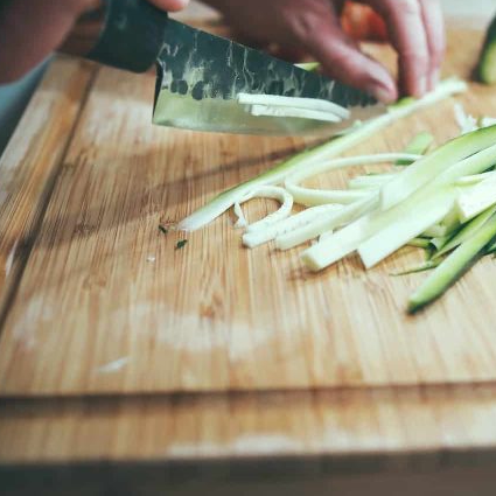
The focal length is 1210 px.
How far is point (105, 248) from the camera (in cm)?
51.1
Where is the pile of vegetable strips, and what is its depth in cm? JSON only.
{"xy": [488, 184], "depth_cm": 53.2}
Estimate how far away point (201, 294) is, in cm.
48.4
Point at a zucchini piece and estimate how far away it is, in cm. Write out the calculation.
Pixel: (319, 153)
Endpoints: (176, 225), (461, 81)
Span in pixels = √((461 − 176)² + (225 − 81)²) = 319 px
Actual span ≈ 15.6 cm
Distance = focal length × actual span ÷ span in pixels = 1210 × 15.6 ÷ 319 = 59.2 cm
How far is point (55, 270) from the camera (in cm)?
49.5
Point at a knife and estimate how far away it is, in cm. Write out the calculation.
Pixel: (204, 69)
Endpoints: (76, 22), (377, 113)
Span in pixels = √((377 − 76)² + (113 − 22)²) = 314 px
Actual span ≈ 13.9 cm
Distance = focal length × actual span ÷ span in pixels = 1210 × 13.9 ÷ 314 = 53.6 cm
